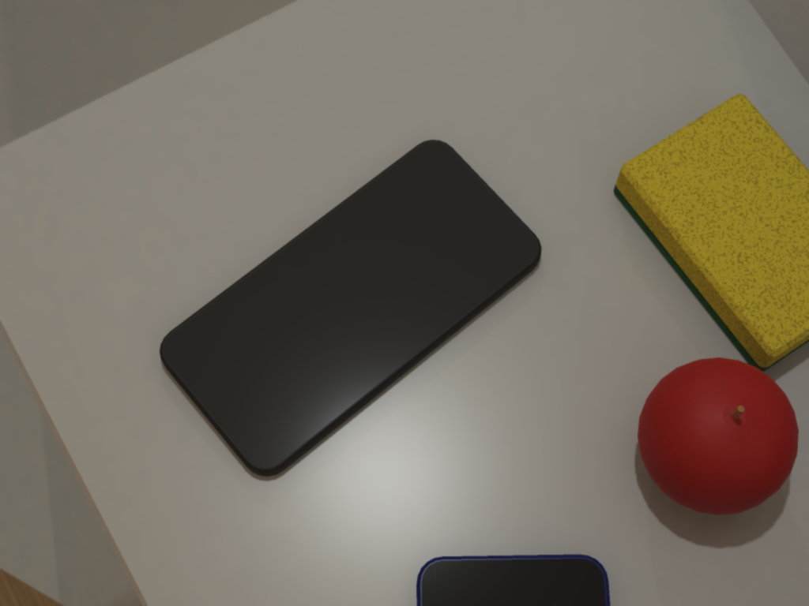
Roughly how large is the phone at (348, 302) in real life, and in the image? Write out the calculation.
True size ≈ 15.8 cm
Opposite edges: (206, 417), (491, 188)
Apparent size = √((491 − 206)² + (417 − 188)²) = 366 px
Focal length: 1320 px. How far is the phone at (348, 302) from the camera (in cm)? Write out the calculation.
Depth = focal length × true size ÷ apparent size = 1320 × 15.8 ÷ 366 = 57.0 cm
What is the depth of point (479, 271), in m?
0.568
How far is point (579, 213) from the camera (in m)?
0.587
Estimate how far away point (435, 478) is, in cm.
54.4
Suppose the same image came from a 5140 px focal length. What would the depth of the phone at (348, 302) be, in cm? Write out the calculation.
Depth = focal length × true size ÷ apparent size = 5140 × 15.8 ÷ 366 = 221.9 cm
